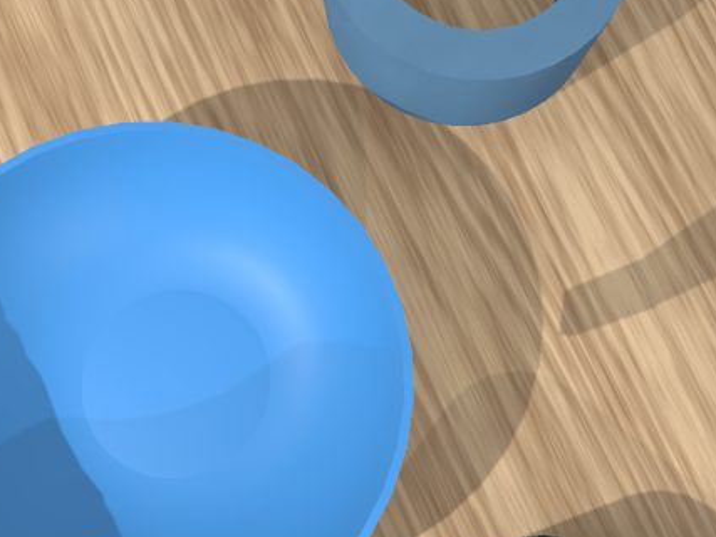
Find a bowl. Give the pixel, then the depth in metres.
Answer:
(140,388), 0.282 metres

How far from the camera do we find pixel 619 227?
29.1 centimetres

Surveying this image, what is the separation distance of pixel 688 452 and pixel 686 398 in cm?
2.0

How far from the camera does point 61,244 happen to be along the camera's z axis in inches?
10.88

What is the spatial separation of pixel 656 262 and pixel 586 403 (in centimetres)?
6.1

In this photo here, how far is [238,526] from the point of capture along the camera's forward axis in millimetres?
268

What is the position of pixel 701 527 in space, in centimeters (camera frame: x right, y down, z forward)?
(12.7, 9.6, 27.5)

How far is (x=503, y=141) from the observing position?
0.971 ft

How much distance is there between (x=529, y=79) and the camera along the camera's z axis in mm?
256

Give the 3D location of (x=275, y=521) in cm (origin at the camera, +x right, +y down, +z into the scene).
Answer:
(-2.8, 8.6, 26.4)

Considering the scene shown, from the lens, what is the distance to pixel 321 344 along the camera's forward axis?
0.276m

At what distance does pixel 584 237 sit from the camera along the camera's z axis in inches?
11.43

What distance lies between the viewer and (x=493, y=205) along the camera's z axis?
29.3 cm
